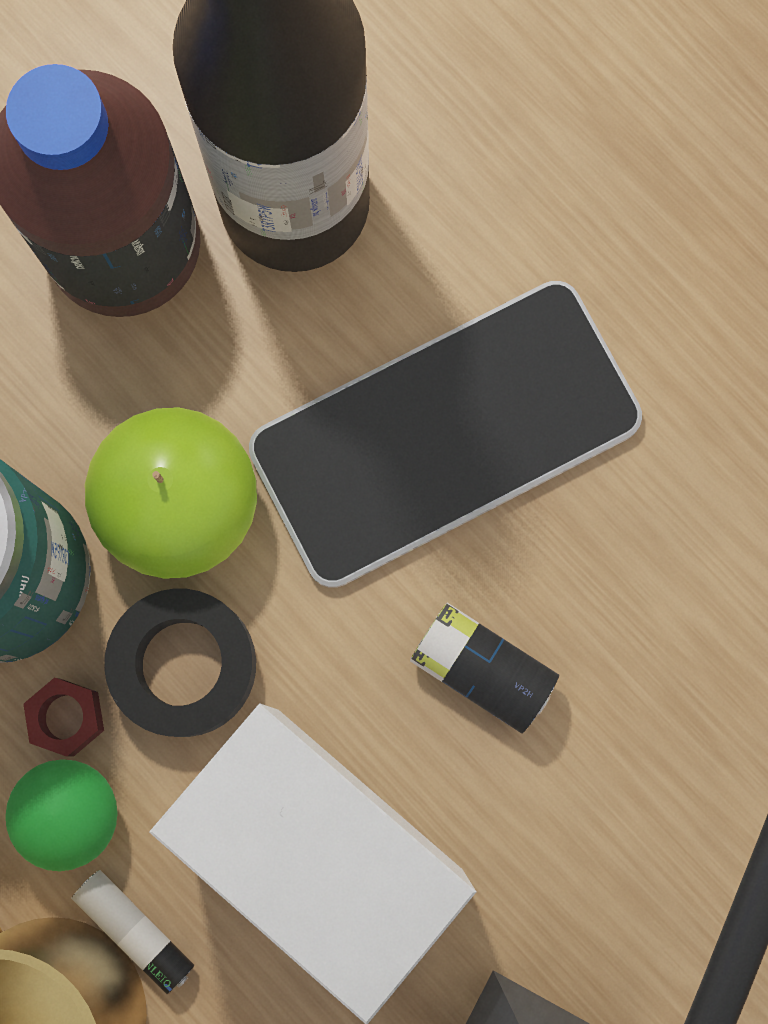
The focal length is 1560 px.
Along the camera's viewing axis, the nut at <40, 709> is 58.0 cm out.
The spot at pixel <501, 434> lies at roughly 59.9 cm from the camera.
The battery at <133, 932> sits 56.6 cm from the camera.
